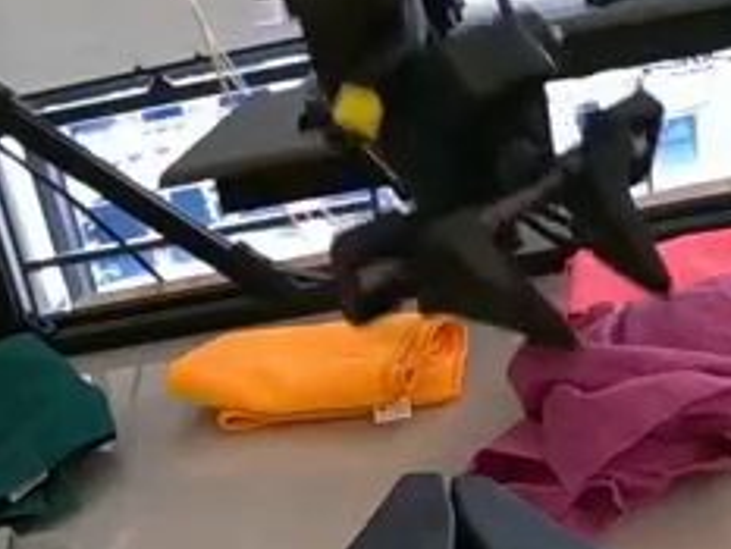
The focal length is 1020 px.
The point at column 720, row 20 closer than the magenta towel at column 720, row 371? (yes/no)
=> No.
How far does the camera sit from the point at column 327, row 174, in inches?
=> 42
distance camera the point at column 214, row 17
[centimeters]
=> 289
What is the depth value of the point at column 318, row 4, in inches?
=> 18
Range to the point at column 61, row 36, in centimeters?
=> 294
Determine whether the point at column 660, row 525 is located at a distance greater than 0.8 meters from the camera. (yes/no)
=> No.
